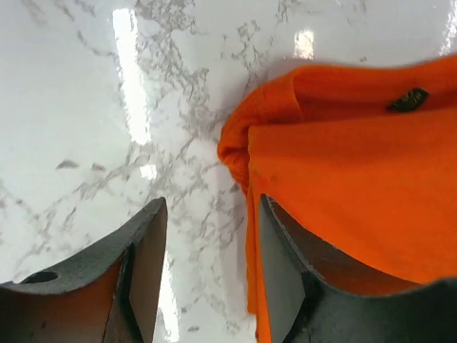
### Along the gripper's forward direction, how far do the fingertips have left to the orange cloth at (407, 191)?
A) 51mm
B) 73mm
A

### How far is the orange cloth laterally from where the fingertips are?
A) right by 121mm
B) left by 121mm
A

